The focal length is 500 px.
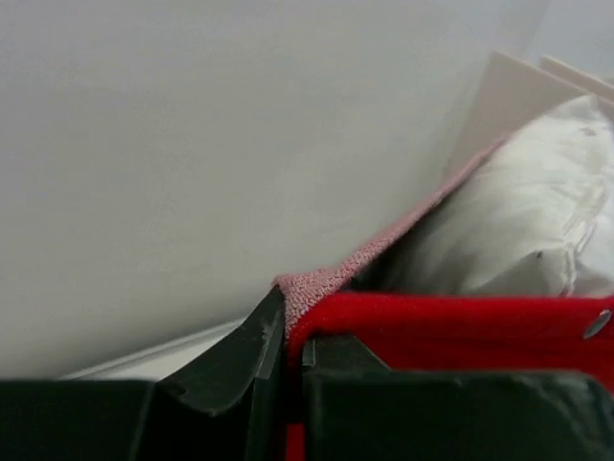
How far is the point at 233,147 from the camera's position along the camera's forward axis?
729 millimetres

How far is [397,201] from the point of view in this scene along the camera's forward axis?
3.526 feet

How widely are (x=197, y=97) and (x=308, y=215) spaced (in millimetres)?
343

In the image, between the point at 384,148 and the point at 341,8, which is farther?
the point at 384,148

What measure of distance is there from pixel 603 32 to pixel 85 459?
142.6 centimetres

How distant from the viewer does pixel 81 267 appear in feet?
2.300

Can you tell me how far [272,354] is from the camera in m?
0.095

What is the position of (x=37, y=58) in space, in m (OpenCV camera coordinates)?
(-0.272, -0.174, 0.513)

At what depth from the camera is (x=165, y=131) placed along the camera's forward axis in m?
0.648

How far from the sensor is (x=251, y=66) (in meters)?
0.664

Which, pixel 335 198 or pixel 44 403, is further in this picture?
pixel 335 198

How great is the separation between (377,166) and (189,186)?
1.271 ft

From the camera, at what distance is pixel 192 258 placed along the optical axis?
816mm

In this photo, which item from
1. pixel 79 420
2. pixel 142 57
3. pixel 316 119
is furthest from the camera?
pixel 316 119

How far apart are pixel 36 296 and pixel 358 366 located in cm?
71.4

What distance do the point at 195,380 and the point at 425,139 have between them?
38.44 inches

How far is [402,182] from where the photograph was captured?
1.040 meters

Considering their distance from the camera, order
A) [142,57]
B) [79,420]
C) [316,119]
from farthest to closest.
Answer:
[316,119]
[142,57]
[79,420]

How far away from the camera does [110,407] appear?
34mm

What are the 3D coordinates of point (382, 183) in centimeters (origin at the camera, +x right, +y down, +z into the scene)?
(15.1, -9.3, 100.2)

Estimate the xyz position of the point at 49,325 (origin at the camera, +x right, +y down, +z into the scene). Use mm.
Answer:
(-372, 137, 728)

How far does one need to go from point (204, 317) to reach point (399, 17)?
606 millimetres
